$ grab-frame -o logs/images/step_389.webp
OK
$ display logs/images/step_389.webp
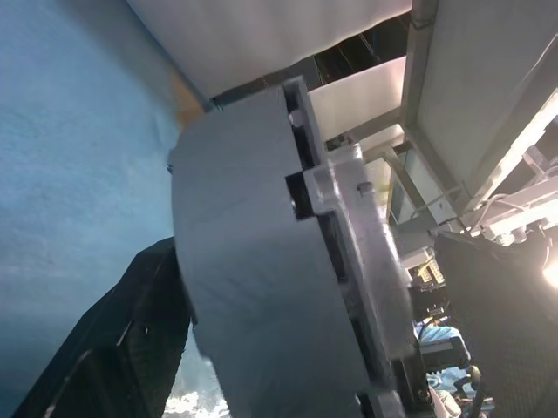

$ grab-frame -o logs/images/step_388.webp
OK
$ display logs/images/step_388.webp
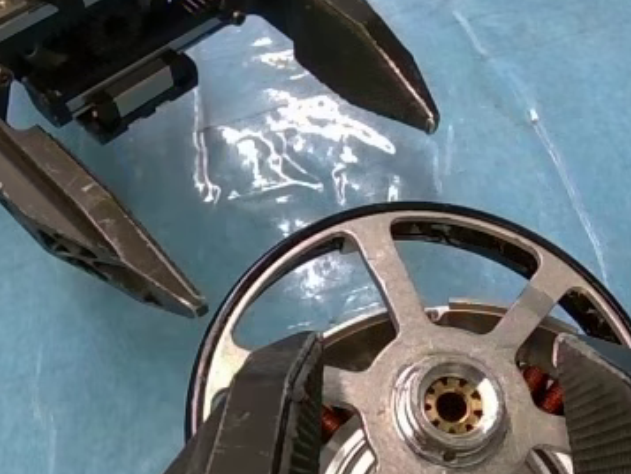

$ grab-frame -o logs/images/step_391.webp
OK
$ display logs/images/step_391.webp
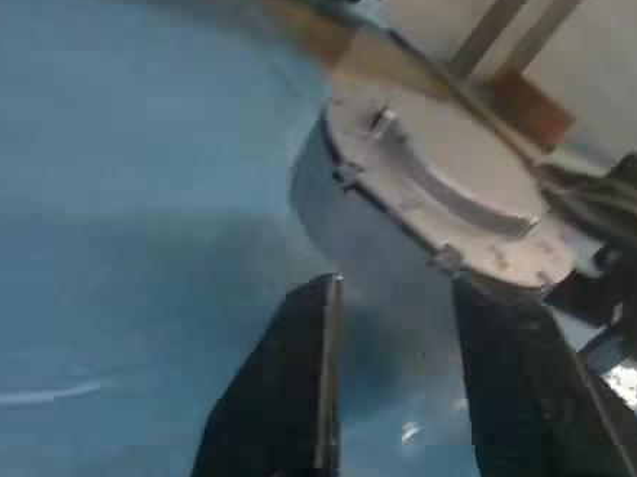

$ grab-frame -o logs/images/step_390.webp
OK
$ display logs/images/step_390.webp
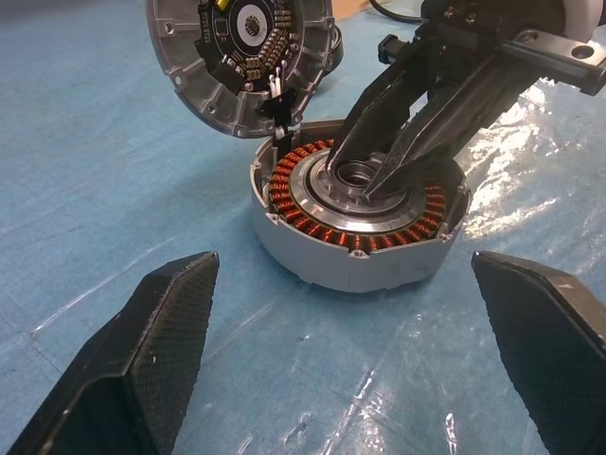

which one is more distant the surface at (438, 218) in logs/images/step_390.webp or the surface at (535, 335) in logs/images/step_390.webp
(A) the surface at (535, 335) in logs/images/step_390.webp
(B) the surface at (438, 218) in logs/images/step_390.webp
(B) the surface at (438, 218) in logs/images/step_390.webp
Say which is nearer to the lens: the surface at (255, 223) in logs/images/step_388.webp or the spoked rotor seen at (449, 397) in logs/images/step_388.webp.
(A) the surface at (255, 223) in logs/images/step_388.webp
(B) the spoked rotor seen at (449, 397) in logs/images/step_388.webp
(B) the spoked rotor seen at (449, 397) in logs/images/step_388.webp
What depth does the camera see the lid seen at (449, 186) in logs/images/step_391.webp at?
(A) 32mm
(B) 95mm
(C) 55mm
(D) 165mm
(D) 165mm
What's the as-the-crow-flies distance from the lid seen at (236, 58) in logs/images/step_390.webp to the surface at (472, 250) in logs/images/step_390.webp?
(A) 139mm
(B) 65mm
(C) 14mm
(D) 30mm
(A) 139mm
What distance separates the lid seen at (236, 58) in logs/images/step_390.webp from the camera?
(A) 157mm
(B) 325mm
(A) 157mm
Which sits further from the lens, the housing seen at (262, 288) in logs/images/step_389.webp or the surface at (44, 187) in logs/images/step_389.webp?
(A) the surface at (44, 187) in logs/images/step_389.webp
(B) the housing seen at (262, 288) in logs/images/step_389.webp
(A) the surface at (44, 187) in logs/images/step_389.webp
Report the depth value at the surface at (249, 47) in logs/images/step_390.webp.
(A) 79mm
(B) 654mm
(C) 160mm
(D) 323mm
(C) 160mm
